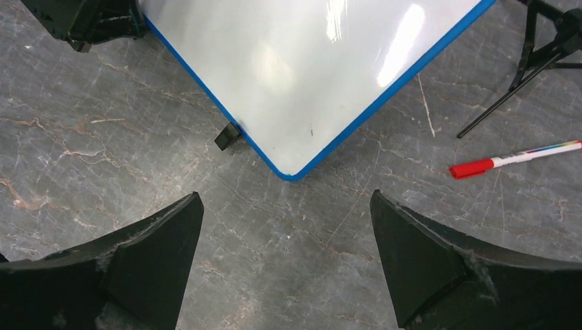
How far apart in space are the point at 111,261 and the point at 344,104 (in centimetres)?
18.6

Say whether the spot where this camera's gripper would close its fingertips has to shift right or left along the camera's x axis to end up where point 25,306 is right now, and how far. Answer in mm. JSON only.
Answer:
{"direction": "left", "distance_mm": 46}

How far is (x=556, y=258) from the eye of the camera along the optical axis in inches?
11.43

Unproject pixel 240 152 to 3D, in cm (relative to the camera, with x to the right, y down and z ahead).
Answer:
(-4.9, -1.3, 29.8)

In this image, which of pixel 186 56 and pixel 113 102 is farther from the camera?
pixel 113 102

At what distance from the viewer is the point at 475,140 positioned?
0.304 meters

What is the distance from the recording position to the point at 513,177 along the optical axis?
30.0 cm

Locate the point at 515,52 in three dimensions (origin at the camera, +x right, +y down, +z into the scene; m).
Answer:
(0.244, -0.122, 0.317)

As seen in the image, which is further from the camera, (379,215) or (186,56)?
(186,56)

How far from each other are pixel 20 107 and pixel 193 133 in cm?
18.0

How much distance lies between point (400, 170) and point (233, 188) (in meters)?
0.168

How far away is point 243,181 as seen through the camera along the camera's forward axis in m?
0.295

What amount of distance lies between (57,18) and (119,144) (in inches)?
4.85

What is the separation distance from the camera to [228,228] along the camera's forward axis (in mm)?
289

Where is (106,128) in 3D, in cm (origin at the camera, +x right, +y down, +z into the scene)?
(-18.7, -3.8, 30.0)

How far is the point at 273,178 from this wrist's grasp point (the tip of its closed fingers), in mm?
147

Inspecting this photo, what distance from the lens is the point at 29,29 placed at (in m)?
0.312

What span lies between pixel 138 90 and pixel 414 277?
0.309 metres

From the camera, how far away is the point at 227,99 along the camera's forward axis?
0.907ft

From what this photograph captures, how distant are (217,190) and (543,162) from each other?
33.3 centimetres

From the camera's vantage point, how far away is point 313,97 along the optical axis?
9.18 inches

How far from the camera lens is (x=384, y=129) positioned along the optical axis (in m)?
0.304

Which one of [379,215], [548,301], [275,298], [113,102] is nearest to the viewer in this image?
[548,301]

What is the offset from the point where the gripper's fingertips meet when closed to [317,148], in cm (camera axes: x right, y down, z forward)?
(2.5, -3.1, 9.6)

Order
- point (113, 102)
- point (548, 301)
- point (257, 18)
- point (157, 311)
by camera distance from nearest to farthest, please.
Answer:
point (548, 301)
point (157, 311)
point (257, 18)
point (113, 102)

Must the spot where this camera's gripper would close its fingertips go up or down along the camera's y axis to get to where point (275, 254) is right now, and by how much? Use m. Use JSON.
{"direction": "down", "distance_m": 0.069}

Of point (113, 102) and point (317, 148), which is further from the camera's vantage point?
point (113, 102)
